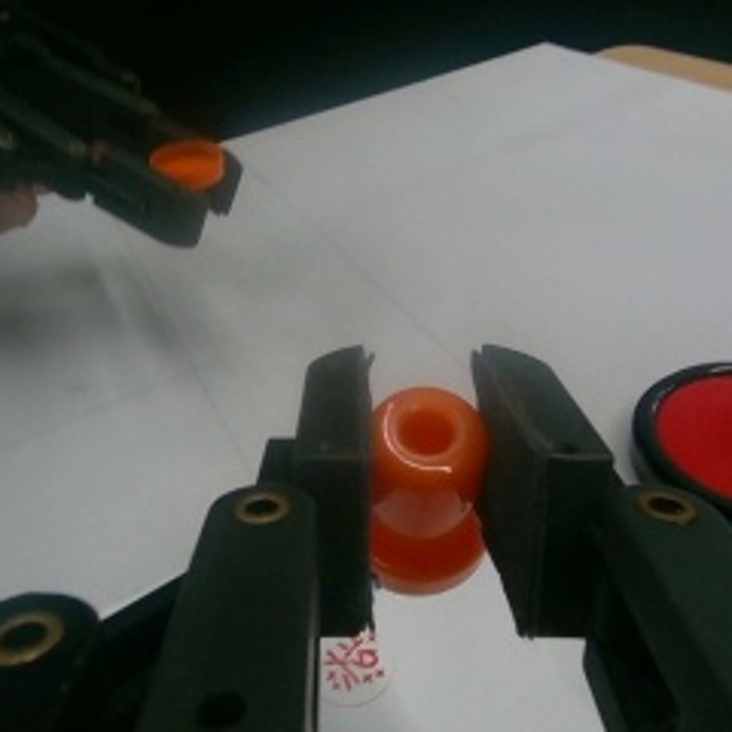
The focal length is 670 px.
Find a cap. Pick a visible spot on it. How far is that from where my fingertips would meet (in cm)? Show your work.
Where the fingertips would meet: pixel (417, 404), depth ≈ 11.2 cm
Cap: pixel (187, 157), depth ≈ 24.5 cm
Ahead = object depth - fingertip depth = 24.5 - 11.2 = 13.3 cm
Right of the fingertips ≈ -7.4 cm
Down from the fingertips ≈ -8.4 cm
Straight-line distance = √(ahead² + right² + down²) = √(13.3² + (-7.4)² + (-8.4)²) = 17.4 cm
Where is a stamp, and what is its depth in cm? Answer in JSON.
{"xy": [425, 489], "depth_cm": 8.4}
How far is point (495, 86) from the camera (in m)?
0.497
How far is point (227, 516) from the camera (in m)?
0.062
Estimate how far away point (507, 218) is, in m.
0.346
